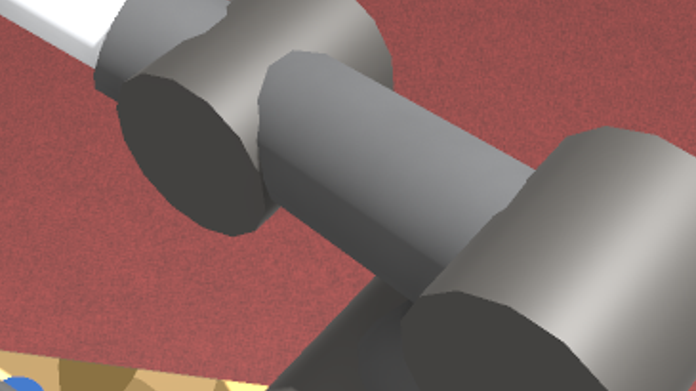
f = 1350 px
Input: Say the depth of point x=264, y=296. Answer in inches.
Output: about 77.0 inches
Input: Say the depth of point x=315, y=376. Answer in inches.
Output: about 22.9 inches
Input: Say the depth of point x=542, y=266. Answer in inches.
Output: about 17.7 inches
